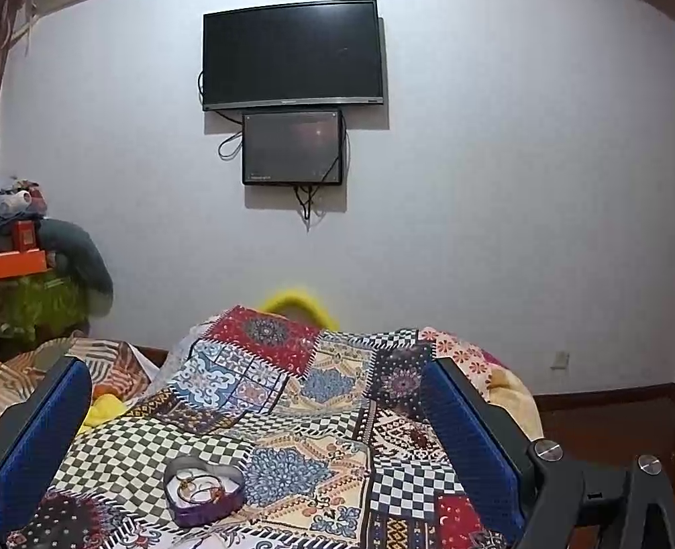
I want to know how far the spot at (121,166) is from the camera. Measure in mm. 1659
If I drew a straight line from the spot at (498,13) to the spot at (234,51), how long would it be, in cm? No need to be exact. 113
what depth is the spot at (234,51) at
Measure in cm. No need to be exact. 145
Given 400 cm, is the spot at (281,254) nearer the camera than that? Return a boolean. True
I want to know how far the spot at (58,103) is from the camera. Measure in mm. 1616
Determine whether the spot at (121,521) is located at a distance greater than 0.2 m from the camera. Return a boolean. True
